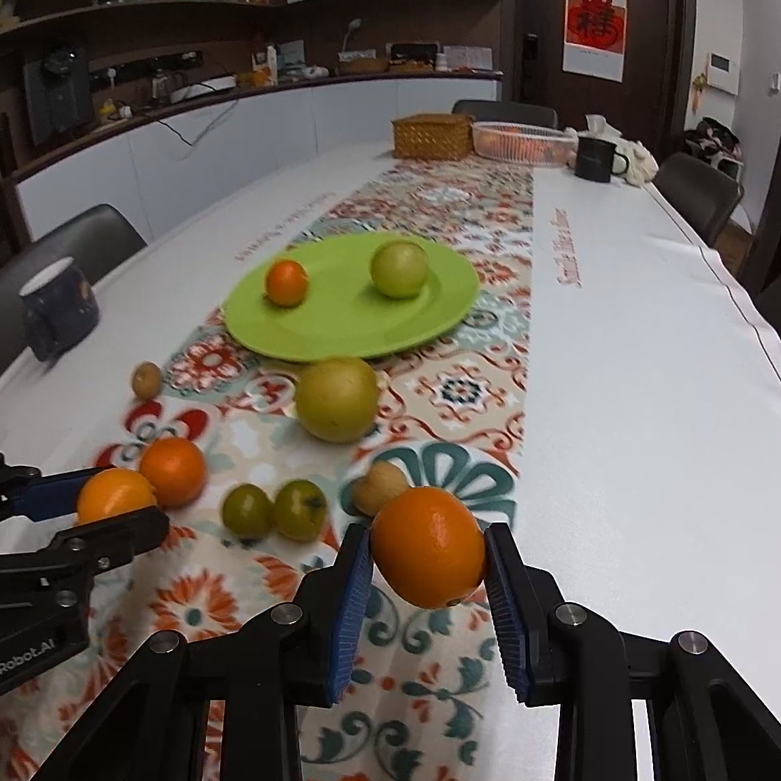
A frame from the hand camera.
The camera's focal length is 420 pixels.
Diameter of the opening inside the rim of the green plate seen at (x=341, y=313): 0.199 m
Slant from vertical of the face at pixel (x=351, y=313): 89°
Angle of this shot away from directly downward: 48°
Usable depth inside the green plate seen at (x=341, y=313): 0.017 m
